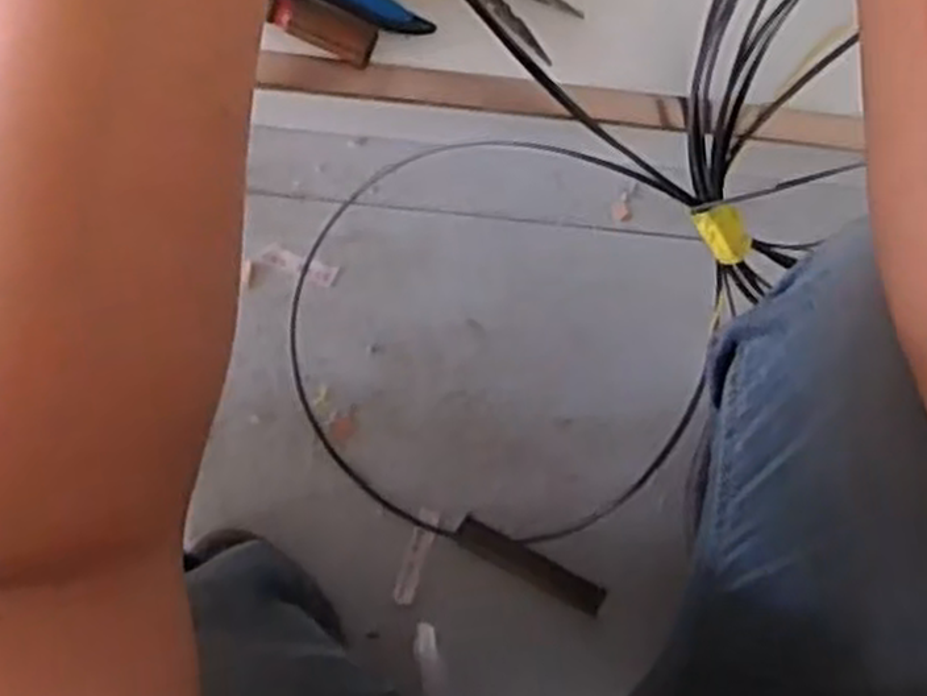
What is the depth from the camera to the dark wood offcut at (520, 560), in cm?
76.6
